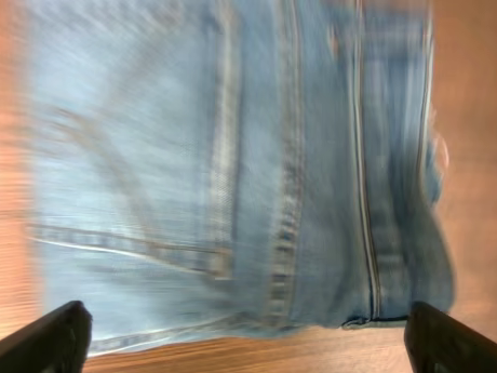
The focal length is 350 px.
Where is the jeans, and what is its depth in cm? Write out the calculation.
Pixel: (236, 190)
Opposite edges: (32, 180), (427, 146)
Size in the image = √((427 − 32)² + (180 − 146)²) = 396 px
Physical size ≈ 30.4 cm
Distance = focal length × physical size / size in the image = 350 × 30.4 / 396 = 26.9 cm
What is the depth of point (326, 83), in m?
0.268
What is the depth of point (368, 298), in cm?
30.5
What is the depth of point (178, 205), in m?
0.242
